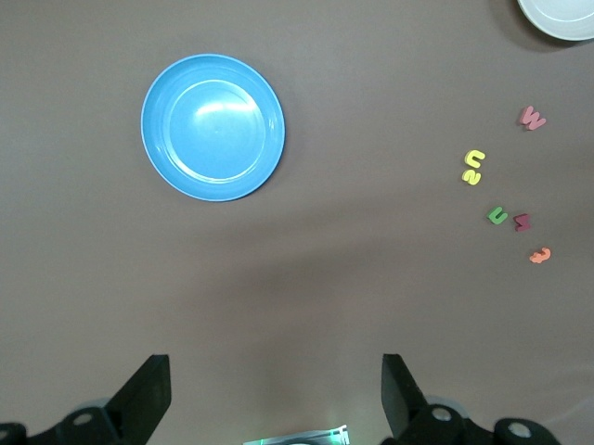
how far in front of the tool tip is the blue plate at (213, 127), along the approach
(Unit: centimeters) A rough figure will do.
Roughly 36cm ahead of the tips.
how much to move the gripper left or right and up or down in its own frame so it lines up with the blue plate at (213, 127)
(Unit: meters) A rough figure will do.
Move 0.11m left and 0.17m up.
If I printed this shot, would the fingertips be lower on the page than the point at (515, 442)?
No.
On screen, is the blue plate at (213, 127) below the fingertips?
No.
